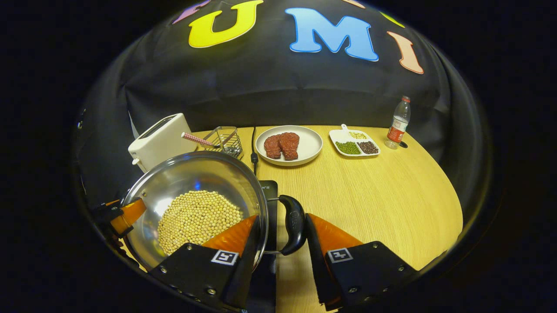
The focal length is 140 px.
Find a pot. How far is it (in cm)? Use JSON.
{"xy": [209, 171], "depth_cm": 22.6}
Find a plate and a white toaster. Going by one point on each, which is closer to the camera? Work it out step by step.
Plate: pixel (310, 144), depth ≈ 43.1 cm
White toaster: pixel (161, 140), depth ≈ 26.6 cm
Comparison: 26.6 < 43.1
Closer: white toaster
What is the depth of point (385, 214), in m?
0.219
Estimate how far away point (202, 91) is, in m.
0.463
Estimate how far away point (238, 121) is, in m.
0.560
